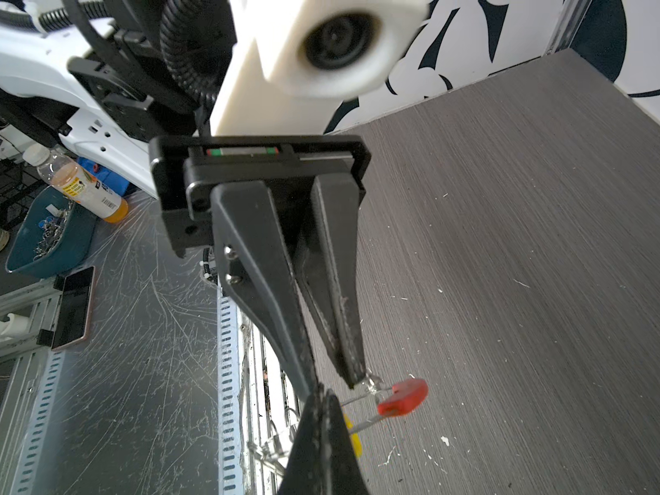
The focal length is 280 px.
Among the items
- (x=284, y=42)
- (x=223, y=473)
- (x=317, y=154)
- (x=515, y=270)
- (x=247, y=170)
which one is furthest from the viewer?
(x=515, y=270)

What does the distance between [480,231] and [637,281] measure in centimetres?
20.5

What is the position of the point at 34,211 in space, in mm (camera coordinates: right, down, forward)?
(-744, -85, 673)

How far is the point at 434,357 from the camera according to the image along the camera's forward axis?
409 mm

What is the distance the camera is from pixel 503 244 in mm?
463

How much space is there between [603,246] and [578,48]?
48.1cm

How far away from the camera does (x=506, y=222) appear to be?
47.9cm

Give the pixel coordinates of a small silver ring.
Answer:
[371,381]

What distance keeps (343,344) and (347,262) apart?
0.031 m

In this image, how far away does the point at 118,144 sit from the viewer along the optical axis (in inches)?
13.76

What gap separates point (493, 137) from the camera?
1.848ft

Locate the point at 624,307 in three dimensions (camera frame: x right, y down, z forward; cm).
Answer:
(40.2, 7.7, 39.2)

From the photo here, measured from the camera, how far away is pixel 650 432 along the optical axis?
13.10 inches

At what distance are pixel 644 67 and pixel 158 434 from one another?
3.417ft

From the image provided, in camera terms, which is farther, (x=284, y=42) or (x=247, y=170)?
(x=247, y=170)

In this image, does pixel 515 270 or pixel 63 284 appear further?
pixel 63 284

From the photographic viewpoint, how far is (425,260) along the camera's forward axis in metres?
0.477

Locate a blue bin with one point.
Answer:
(50, 239)

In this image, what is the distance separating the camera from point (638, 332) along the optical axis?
0.377 m

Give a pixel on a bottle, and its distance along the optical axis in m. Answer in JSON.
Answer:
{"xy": [81, 184], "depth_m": 0.578}

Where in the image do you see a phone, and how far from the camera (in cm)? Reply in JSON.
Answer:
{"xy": [72, 308], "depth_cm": 57.0}
